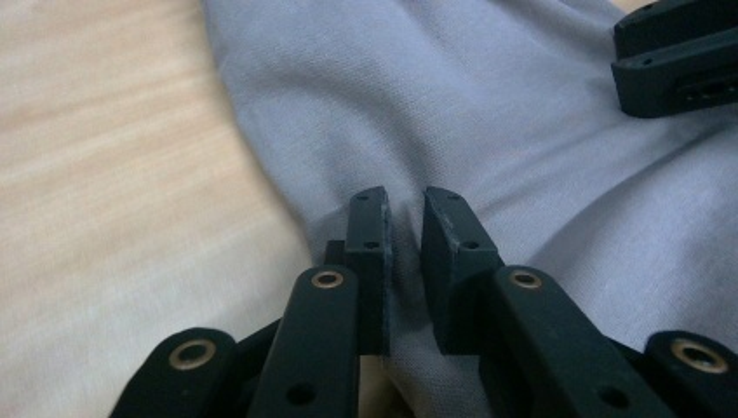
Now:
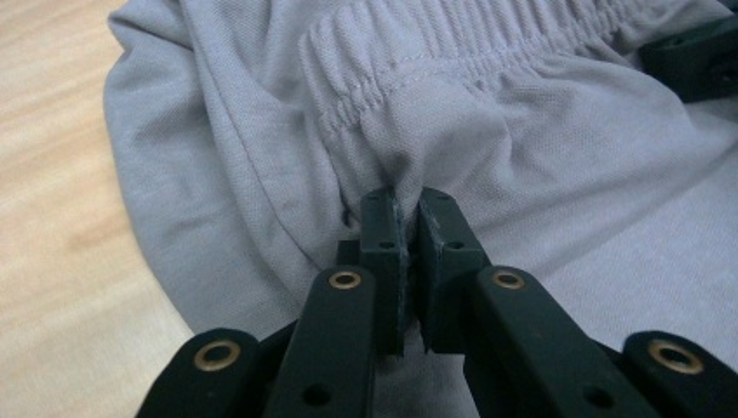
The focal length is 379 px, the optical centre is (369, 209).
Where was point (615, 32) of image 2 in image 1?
out of view
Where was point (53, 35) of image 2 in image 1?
out of view
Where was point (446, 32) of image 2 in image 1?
out of view
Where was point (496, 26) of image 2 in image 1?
out of view
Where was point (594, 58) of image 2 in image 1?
out of view
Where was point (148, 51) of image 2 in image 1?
out of view
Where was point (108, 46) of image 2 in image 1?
out of view
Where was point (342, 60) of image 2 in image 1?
out of view
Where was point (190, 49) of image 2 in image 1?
out of view
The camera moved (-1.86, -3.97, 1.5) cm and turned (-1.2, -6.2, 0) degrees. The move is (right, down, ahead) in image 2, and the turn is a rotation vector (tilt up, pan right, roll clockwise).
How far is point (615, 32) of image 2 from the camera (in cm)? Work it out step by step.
Same point in image 1: out of view, so can't triangulate
Depth by eye ≈ 13.3 cm
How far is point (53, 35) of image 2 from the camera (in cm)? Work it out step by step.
Same point in image 1: out of view, so can't triangulate
Depth by eye ≈ 16.8 cm
